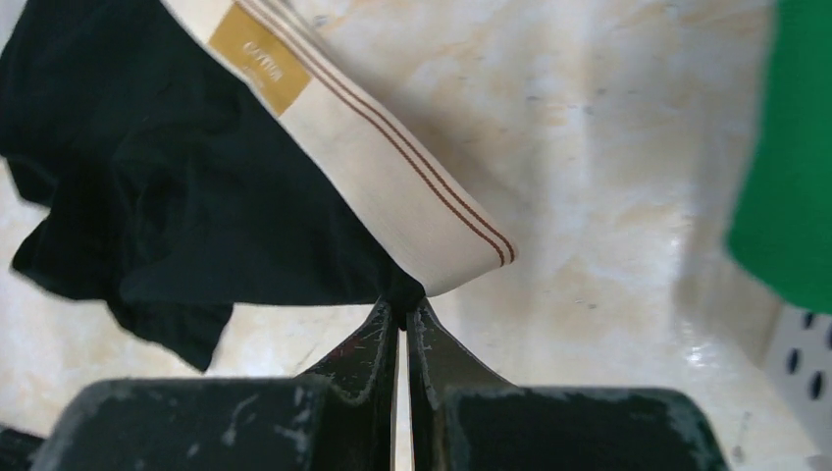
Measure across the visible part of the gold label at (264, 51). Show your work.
Physical size ≈ 2.1 cm
Edge pixels: (243, 72), (278, 39)
Size in pixels = √((278 - 243)² + (72 - 39)²) = 48 px
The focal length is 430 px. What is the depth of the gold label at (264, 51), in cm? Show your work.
Distance from the camera = focal length · physical size / size in pixels = 430 · 2.1 / 48 = 18.8 cm
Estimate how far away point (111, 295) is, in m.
0.25
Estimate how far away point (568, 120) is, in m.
0.16
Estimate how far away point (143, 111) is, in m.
0.23
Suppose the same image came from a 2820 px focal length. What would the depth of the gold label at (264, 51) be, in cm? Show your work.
Distance from the camera = focal length · physical size / size in pixels = 2820 · 2.1 / 48 = 123.4 cm
